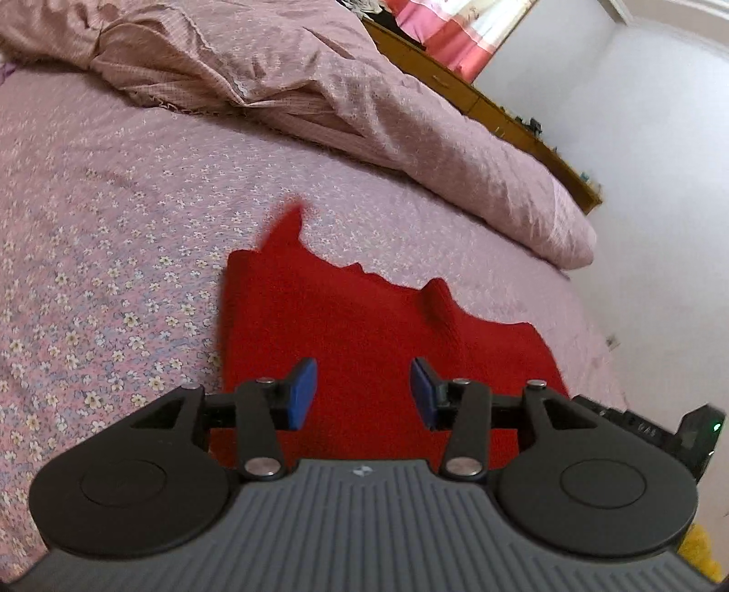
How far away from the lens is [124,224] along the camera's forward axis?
0.252 meters

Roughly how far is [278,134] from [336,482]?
0.578 meters

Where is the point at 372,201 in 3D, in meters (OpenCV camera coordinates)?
(0.013, -0.136, 0.540)

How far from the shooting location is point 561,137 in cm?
224.6

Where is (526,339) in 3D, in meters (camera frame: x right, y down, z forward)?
(0.240, 0.079, 0.462)

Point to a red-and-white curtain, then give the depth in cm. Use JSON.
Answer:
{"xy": [455, 33], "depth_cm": 194.0}

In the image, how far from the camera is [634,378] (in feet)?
4.640

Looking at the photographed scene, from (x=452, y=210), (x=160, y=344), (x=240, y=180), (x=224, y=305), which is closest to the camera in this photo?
(x=160, y=344)

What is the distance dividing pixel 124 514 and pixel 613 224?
7.912ft

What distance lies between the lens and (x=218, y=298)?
10.42 inches

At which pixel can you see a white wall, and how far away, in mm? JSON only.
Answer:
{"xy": [648, 182], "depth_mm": 1534}

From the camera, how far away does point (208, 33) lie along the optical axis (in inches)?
15.52

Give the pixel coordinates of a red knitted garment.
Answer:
(346, 328)

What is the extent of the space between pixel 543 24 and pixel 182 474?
10.646ft

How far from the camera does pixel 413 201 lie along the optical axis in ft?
2.069

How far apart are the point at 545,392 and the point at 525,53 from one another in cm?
309.9

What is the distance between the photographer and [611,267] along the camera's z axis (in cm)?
171.5

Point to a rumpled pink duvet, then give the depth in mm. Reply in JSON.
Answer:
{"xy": [365, 105], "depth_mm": 527}

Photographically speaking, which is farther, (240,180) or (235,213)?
(240,180)

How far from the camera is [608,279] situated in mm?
1718

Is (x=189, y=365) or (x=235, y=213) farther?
(x=235, y=213)
